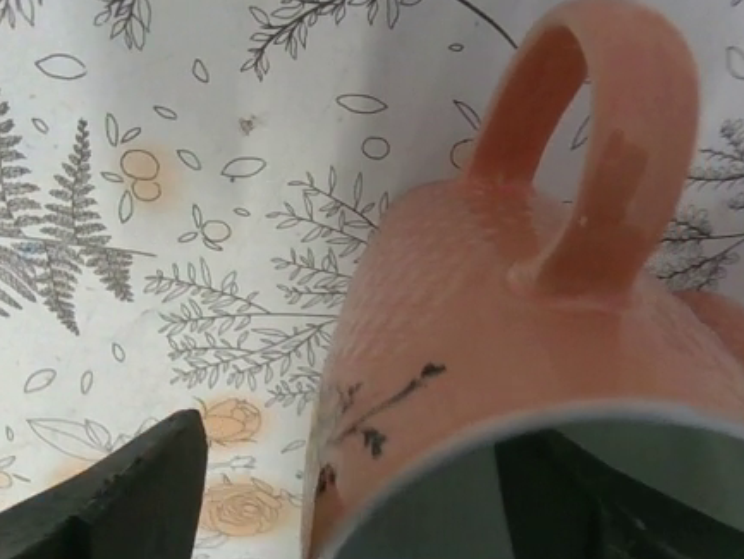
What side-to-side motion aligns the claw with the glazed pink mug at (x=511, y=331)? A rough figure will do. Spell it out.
Twenty-three millimetres right
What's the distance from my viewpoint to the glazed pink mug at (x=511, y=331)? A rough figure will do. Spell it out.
One hundred four millimetres
